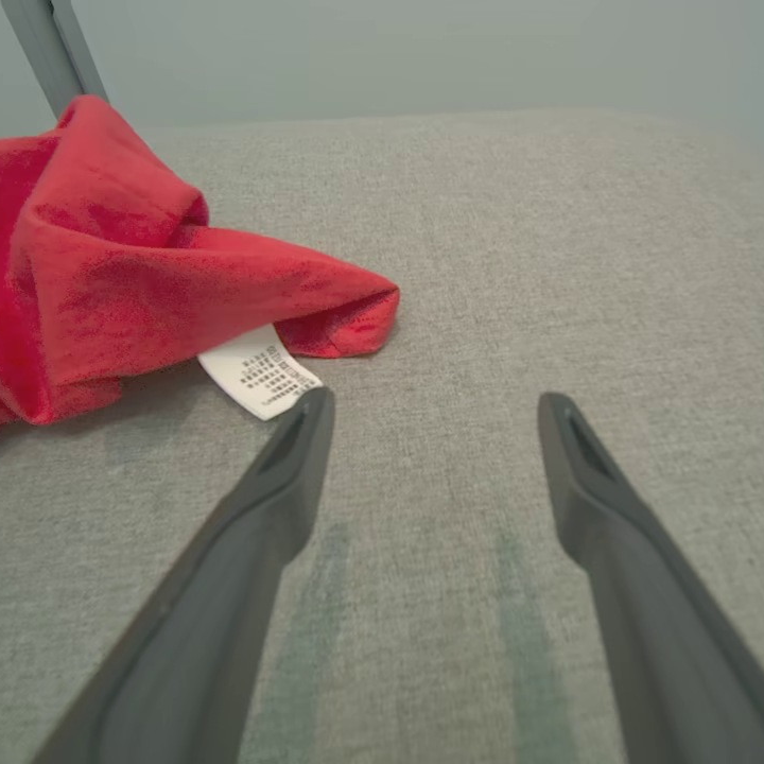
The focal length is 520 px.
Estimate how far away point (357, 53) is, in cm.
55.7
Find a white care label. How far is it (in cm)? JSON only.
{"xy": [260, 370], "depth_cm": 16.5}
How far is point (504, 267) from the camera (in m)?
0.219
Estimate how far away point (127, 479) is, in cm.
14.6
